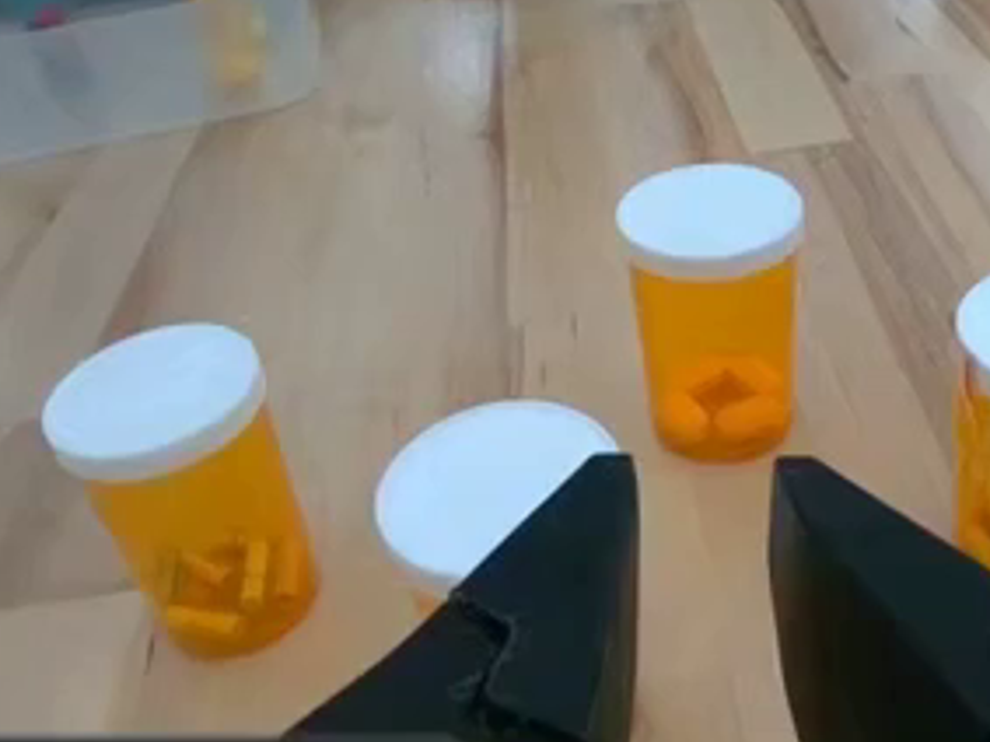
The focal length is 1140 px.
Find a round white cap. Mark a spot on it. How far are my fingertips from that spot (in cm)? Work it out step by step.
Where the fingertips would meet: at (712, 498), depth ≈ 10.9 cm
Round white cap: at (495, 456), depth ≈ 20.5 cm
Forward = object depth − fingertip depth = 20.5 − 10.9 = 9.6 cm
Right of the fingertips ≈ -3.0 cm
Down from the fingertips ≈ 0.9 cm
Straight-line distance = √(forward² + right² + down²) = √(9.6² + (-3.0)² + 0.9²) = 10.1 cm
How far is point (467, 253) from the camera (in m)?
0.403
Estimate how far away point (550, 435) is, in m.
0.207
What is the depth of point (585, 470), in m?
0.103
